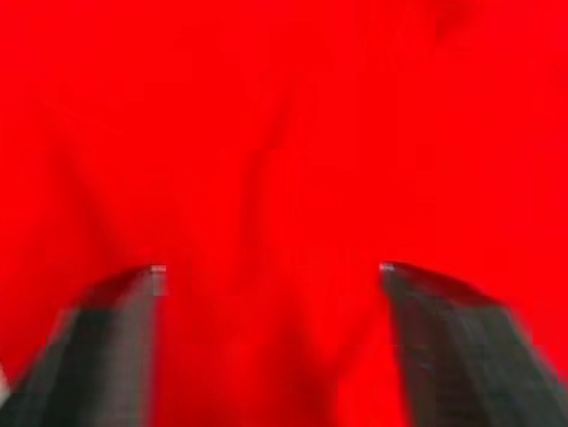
Prompt: Tell me the distance between the camera and the point at (84, 2). Answer in inches. Leave out the unit.
Response: 7.3

Prompt: Tell me the distance between the camera and the point at (358, 46). Answer in inches. Leave out the unit.
Response: 7.2

Prompt: Tell me the distance between the camera and the point at (61, 215). Answer in inches. Leave out the unit.
Response: 5.8

Prompt: Tell me the distance between the camera and the point at (105, 327). Answer in inches. Leave out the unit.
Response: 2.8

